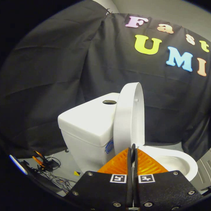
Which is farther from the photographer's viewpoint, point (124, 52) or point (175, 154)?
point (124, 52)

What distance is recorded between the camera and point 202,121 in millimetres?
723

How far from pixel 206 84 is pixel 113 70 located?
1197 millimetres

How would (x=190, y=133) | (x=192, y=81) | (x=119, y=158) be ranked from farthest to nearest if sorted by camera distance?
1. (x=190, y=133)
2. (x=192, y=81)
3. (x=119, y=158)

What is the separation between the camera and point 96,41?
2.970 feet

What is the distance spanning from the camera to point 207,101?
0.675 metres

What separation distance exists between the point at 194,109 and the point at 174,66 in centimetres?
65.4

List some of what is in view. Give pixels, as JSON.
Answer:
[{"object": "tank", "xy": [88, 123]}, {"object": "toilet lid", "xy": [129, 117]}]

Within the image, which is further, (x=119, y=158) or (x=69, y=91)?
(x=69, y=91)

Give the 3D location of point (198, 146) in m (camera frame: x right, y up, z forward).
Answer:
(1.124, -0.620, 0.665)

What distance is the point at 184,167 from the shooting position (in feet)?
0.991

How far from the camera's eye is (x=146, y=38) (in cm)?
79.9

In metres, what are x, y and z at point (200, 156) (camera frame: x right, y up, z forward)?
(1.119, -0.769, 0.573)

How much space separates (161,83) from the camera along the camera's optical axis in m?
0.859

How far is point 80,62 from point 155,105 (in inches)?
38.56

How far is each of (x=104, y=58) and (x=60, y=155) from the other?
1.203 m

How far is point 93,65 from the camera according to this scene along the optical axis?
37.55 inches

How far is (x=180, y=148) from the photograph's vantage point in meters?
0.897
